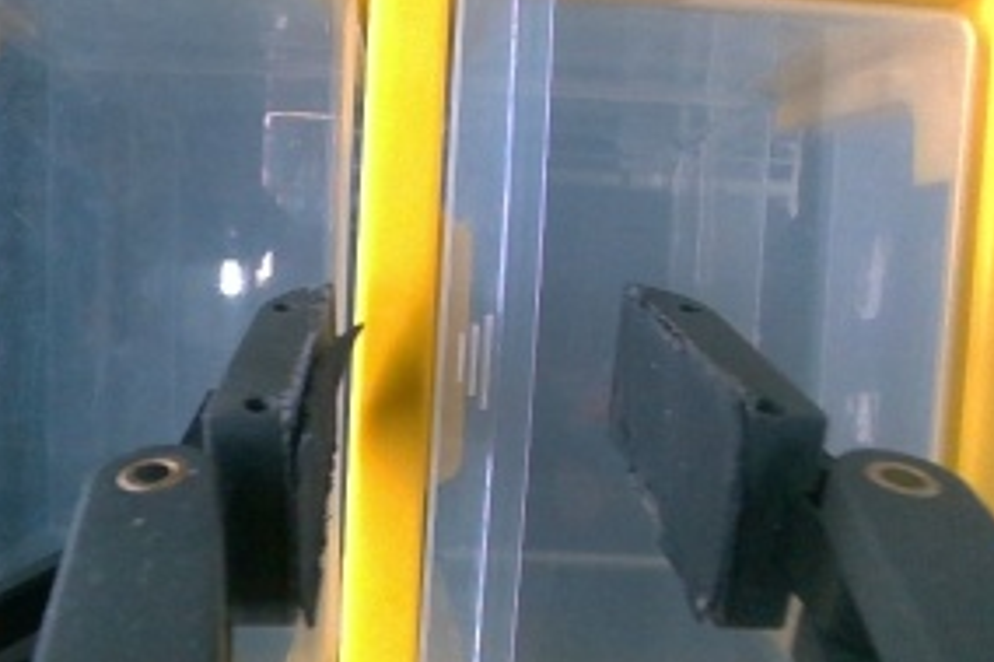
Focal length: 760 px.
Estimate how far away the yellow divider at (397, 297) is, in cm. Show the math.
Physical span ≈ 1.1 cm
Edges: (357, 295), (434, 299)
Apparent span = √((434 - 357)² + (299 - 295)²) = 77 px
Depth = focal length × physical span / apparent span = 760 × 1.1 / 77 = 10.9 cm
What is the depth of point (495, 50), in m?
0.109
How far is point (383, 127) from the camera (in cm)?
11.1
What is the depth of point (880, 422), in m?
0.122
